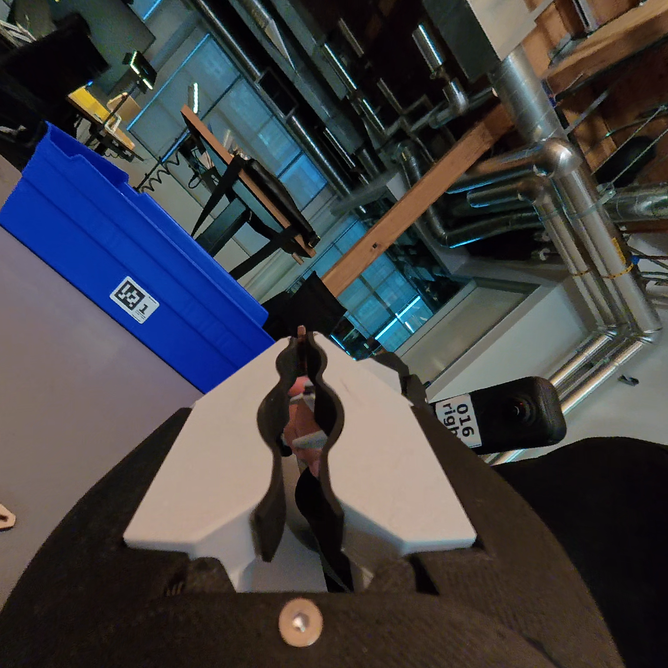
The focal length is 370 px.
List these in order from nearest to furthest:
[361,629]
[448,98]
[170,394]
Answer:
[361,629]
[170,394]
[448,98]

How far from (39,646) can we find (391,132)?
4688 mm

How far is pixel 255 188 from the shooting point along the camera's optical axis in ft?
5.18

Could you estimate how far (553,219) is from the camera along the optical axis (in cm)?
274.9

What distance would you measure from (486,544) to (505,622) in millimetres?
12

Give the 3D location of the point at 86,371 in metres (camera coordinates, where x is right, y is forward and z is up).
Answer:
(-0.188, 0.260, -0.030)

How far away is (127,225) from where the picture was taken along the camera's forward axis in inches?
13.57

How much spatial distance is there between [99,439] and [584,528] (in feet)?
1.23

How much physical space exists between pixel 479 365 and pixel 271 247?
2.23 m

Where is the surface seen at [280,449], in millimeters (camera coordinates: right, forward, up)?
(-50, 317, -107)

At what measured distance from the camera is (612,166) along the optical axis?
2.84 m

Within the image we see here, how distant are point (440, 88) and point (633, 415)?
319.5 centimetres

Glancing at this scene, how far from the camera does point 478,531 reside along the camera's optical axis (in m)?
0.07

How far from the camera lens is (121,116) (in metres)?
3.65

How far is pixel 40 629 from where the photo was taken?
0.04 m

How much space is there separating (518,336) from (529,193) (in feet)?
3.60

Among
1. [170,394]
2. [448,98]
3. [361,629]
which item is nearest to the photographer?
[361,629]

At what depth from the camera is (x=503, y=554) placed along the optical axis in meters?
0.06

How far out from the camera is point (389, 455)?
80 millimetres

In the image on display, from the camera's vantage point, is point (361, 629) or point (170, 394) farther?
point (170, 394)

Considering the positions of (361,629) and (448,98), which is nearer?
(361,629)

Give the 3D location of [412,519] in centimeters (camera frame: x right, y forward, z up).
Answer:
(1.4, 6.6, -3.5)
